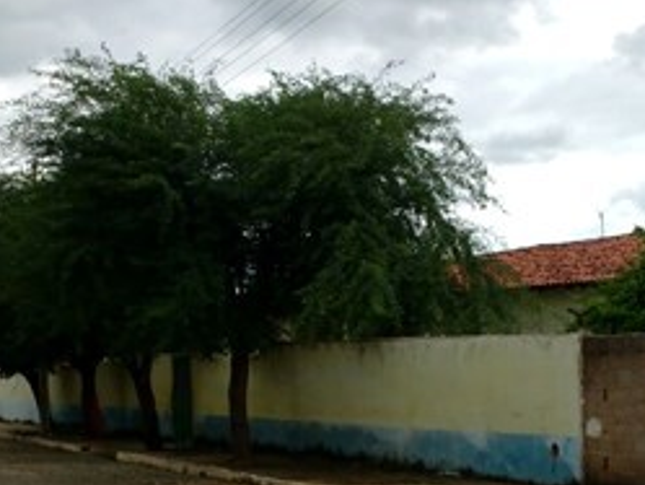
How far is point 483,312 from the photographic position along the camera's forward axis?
21.3 m

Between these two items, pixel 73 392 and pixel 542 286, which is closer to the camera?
pixel 542 286

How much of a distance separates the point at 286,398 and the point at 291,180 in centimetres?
639

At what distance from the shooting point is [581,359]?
16.2 metres

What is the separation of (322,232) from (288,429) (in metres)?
5.84

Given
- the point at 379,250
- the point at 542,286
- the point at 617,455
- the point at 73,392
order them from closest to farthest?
the point at 617,455 → the point at 379,250 → the point at 542,286 → the point at 73,392

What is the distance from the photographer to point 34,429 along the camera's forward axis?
46.1 m

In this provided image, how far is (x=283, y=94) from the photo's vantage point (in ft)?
69.7

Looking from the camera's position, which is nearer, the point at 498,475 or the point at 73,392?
the point at 498,475

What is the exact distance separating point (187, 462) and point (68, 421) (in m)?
23.6

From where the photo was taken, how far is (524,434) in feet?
57.3

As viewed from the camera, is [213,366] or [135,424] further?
[135,424]

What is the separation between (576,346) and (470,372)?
107 inches

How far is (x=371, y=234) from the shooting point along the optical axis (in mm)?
20016

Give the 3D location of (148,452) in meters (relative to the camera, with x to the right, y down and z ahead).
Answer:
(-3.47, 4.22, 28.16)

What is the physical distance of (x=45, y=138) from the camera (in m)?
22.2

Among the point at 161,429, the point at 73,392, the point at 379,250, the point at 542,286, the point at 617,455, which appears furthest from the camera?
the point at 73,392

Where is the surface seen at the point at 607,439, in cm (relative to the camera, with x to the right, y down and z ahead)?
(325, 225, 1560)

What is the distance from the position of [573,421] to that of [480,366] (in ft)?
7.90

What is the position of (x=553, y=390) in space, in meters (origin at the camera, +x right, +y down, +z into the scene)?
(2.82, 1.81, 16.80)

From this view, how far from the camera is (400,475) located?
19674 millimetres

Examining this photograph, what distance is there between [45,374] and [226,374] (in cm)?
1634

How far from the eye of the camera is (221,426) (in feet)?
94.5
